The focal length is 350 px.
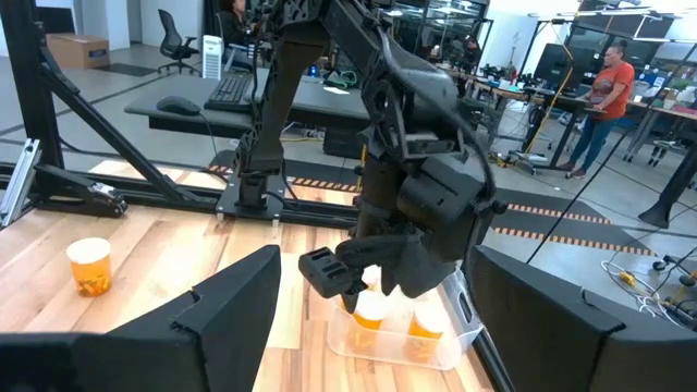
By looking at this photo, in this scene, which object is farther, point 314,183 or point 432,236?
point 314,183

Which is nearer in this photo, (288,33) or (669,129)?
(288,33)

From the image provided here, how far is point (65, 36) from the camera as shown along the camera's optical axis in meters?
4.75

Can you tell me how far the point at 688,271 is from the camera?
7.770 feet

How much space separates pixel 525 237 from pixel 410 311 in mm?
2516

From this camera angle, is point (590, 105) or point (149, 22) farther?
point (149, 22)

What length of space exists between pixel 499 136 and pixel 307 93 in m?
4.20

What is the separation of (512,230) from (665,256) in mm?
1135

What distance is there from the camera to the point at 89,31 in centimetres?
521.2

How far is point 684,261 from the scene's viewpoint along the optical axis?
2567 millimetres

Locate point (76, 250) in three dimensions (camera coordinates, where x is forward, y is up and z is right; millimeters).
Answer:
(445, -67, -343)

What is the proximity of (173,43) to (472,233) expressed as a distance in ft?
19.64

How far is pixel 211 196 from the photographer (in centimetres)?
72.2

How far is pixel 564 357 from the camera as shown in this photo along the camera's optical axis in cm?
6.8

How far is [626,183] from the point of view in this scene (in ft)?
14.67

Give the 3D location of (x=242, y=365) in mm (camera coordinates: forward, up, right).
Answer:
(77, -36, -23)

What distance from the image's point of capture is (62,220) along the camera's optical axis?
23.29 inches
